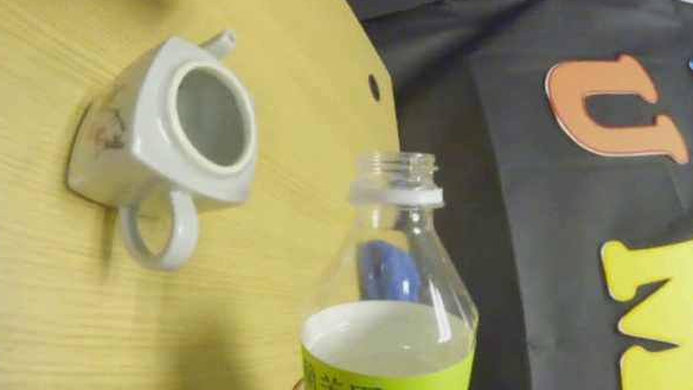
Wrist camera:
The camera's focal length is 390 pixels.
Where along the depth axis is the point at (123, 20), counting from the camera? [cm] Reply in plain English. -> From the viewpoint of this photo, the point at (123, 20) is 19.0 centimetres away.
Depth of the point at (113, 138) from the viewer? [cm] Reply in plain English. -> The depth at the point at (113, 138) is 11.6 centimetres.
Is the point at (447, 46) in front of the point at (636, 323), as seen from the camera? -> No.
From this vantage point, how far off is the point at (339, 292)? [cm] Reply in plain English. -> From the lens, the point at (339, 292) is about 11.2 centimetres away.
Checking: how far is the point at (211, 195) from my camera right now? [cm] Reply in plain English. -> The depth of the point at (211, 195) is 13.7 centimetres.
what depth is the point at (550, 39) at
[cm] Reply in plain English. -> The photo places the point at (550, 39) at a depth of 82.1 centimetres.
